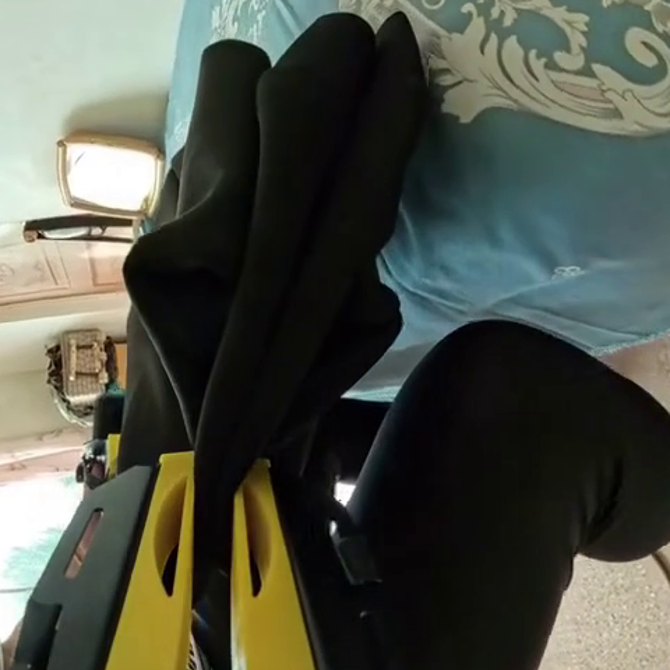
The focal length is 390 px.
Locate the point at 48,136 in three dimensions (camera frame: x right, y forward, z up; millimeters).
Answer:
(-816, 984, 718)

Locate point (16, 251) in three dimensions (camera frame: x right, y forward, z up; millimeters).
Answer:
(-1466, 1499, 529)

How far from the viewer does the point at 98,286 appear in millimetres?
2127

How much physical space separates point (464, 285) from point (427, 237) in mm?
38

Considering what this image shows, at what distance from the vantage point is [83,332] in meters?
2.319

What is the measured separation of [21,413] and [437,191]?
3511mm

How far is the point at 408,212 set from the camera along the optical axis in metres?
0.264

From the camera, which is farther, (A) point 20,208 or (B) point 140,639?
(A) point 20,208

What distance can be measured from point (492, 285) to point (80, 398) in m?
2.664

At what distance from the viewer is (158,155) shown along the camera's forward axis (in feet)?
3.718

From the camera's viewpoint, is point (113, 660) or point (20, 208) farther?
point (20, 208)

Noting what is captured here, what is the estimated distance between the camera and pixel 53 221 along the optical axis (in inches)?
53.38

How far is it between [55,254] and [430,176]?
6.715 feet

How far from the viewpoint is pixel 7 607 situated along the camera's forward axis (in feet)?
6.569

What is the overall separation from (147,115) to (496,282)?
123.8 cm

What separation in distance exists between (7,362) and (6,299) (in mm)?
892

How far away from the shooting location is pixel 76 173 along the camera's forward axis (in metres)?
1.113

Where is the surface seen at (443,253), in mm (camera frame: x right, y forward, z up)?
(71, 260, 54)

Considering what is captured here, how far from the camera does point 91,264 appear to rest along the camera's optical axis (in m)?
1.889

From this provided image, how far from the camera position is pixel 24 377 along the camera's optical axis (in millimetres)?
2582
